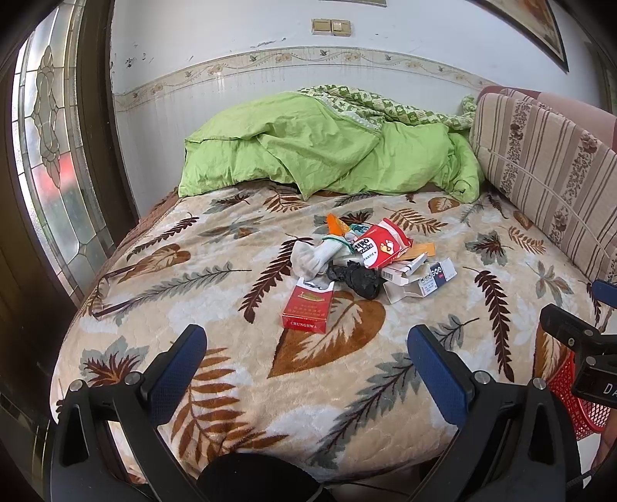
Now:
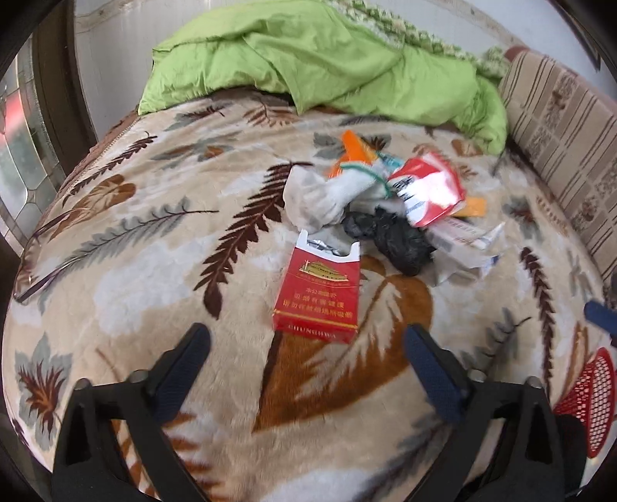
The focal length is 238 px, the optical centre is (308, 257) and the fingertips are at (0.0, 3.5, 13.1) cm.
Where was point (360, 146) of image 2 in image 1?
[337, 224]
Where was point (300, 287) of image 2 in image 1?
[297, 304]
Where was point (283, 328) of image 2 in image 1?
[288, 326]
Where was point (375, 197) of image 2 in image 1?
[345, 255]
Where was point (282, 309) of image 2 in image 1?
[286, 314]
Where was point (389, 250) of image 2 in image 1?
[353, 285]
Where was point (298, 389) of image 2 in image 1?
[295, 355]
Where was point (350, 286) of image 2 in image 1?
[325, 302]
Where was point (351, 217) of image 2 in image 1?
[330, 268]
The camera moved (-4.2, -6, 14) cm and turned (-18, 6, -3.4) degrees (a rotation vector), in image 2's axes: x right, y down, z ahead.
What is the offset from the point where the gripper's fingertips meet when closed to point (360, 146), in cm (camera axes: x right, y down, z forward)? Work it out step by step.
Same point in image 1: (337, 224)
Lens distortion: too large to triangulate
Depth by eye ≈ 24.0 cm
Right of the camera ≈ 5.8 cm
Down from the camera ≈ -12.3 cm
From the fingertips = (right, down, depth) - fingertips = (5.8, -12.3, 24.0) - (0.0, 3.5, 13.1) = (5.8, -15.8, 10.9) cm
Between the fingers? no
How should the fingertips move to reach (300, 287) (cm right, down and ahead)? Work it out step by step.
Same point in image 1: (297, 304)
Lens distortion: small
Corrected for the turn = (297, 304) rotated by (18, -6, 3.4) degrees = (271, 227)
Shift in y = 227 - 287 = -60 px
Pixels from centre = 227 - 257 = -30 px
Depth = (focal length × move down - pixels from centre × move ahead) / shift = (238 × (-6) - (-30) × 14) / (-60) = (-1428 - (-420)) / (-60) = -1008 / (-60) = 16.8 cm
Right of the camera = (x - centre x) × depth / focal length = (300 - 308) × 16.8 / 238 = -0.6 cm
Down from the camera = (y - centre y) × depth / focal length = (287 - 257) × 16.8 / 238 = 2.1 cm
From the fingertips = (right, down, depth) - fingertips = (-0.6, 2.1, 16.8) - (0.0, 3.5, 13.1) = (-0.6, -1.4, 3.7) cm
Between the fingers? no
